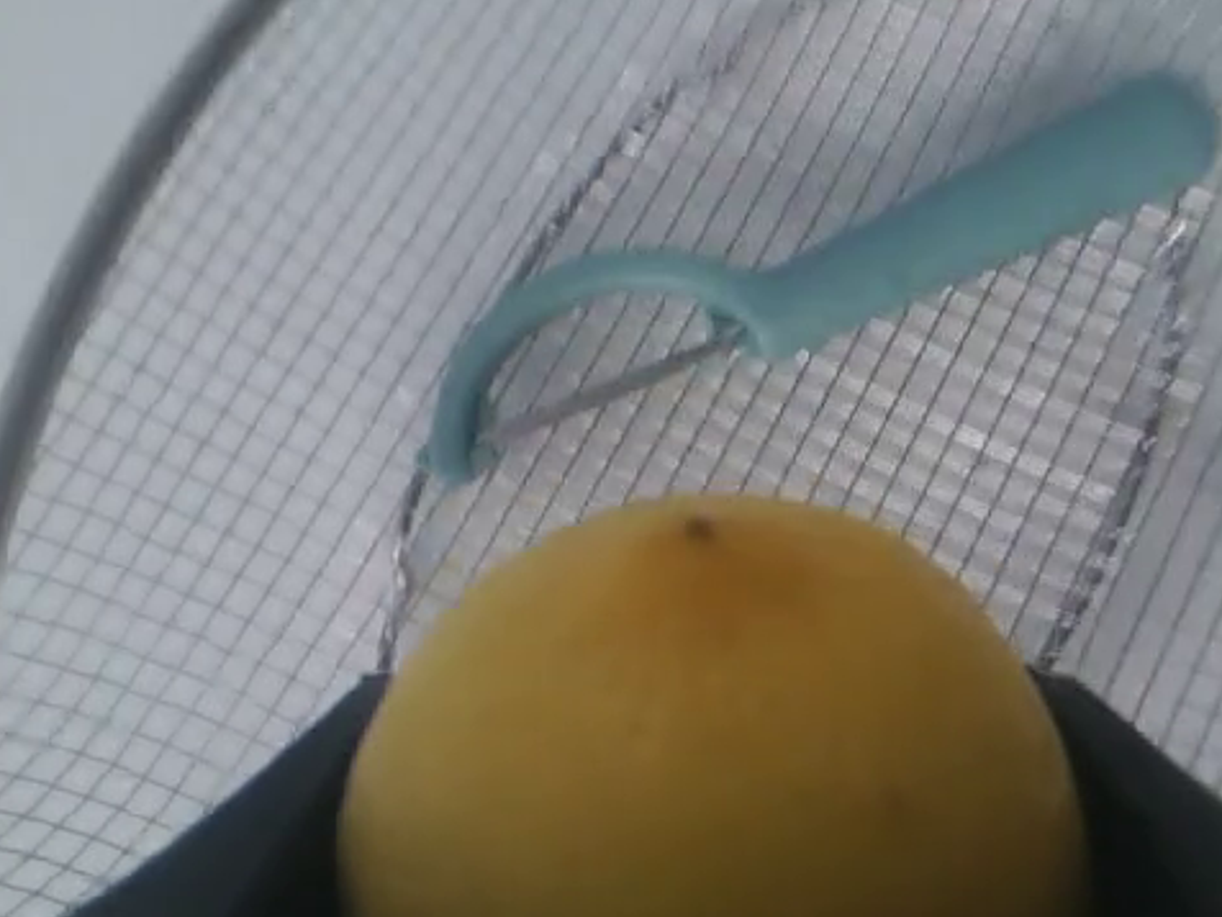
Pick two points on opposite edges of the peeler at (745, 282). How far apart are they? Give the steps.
Actual span ≈ 15.5 cm
Edge pixels: (437, 400), (1212, 105)
Span in the image = √((1212 − 437)² + (400 − 105)²) = 829 px
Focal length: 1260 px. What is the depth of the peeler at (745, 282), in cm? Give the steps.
Distance = focal length × actual span ÷ span in the image = 1260 × 15.5 ÷ 829 = 23.6 cm
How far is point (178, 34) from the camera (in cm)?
29.8
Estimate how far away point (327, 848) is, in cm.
8.9
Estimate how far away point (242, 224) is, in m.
0.252
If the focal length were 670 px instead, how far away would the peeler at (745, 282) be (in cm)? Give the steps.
Distance = focal length × actual span ÷ span in the image = 670 × 15.5 ÷ 829 = 12.5 cm
